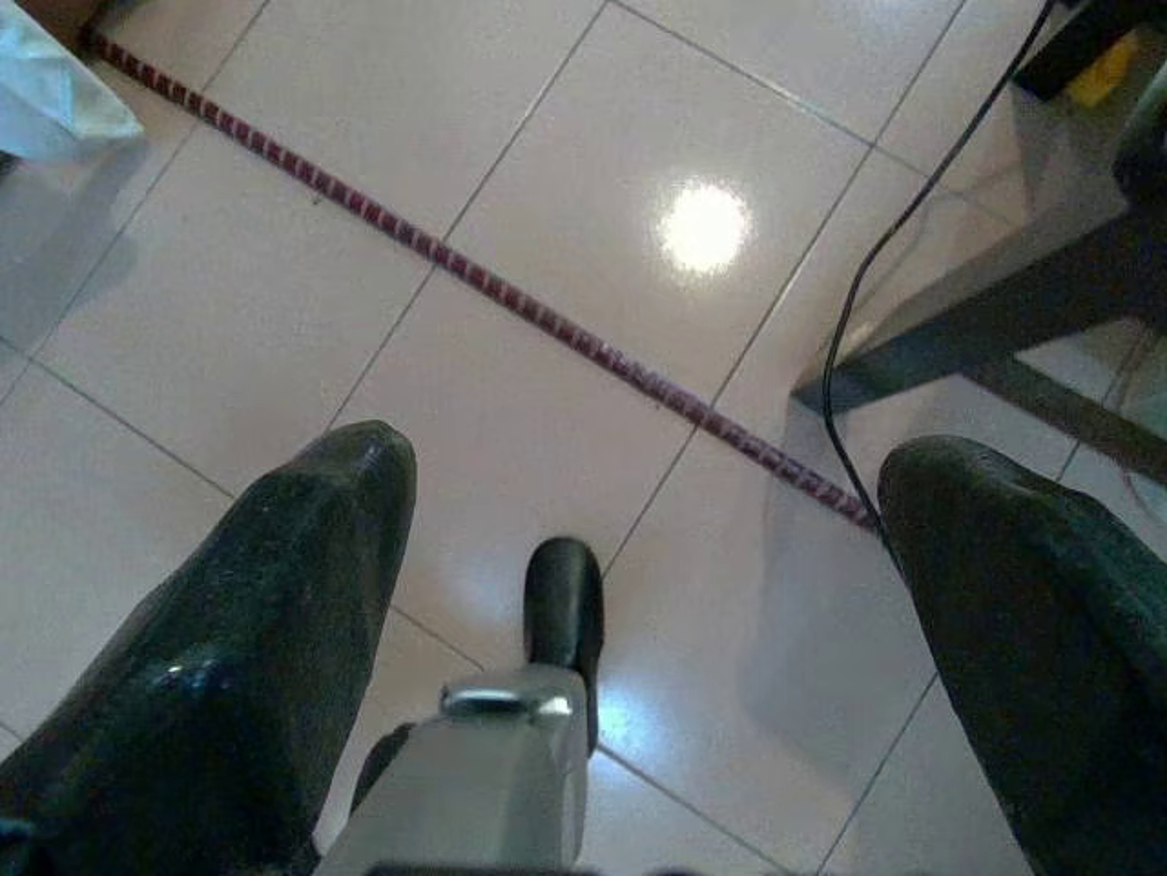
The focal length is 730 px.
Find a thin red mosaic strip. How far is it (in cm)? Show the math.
Location: (491, 292)
Opposite edges: (87, 35), (869, 518)
Apparent size = √((869 - 87)² + (518 - 35)²) = 919 px
Physical size ≈ 90.2 cm
Depth = focal length × physical size / apparent size = 730 × 90.2 / 919 = 71.6 cm
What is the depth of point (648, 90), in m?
0.696
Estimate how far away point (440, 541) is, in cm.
67.1
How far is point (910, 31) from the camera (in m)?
0.689
